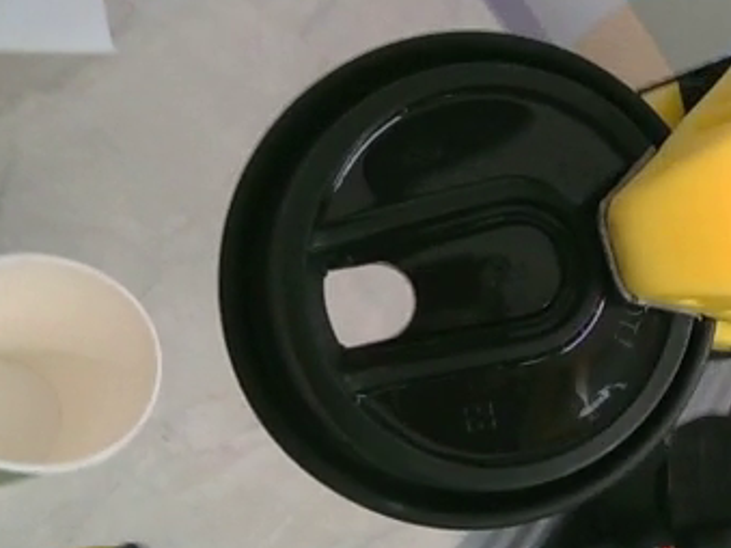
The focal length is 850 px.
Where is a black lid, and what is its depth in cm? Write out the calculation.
Location: (456, 160)
Opposite edges: (400, 44), (513, 523)
Apparent size = sqrt((513 - 400)**2 + (523 - 44)**2) = 492 px
Real size ~ 8.2 cm
Depth = focal length * real size / apparent size = 850 * 8.2 / 492 = 14.2 cm
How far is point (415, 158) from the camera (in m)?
0.141
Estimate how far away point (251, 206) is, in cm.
13.5
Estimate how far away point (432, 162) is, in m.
0.142
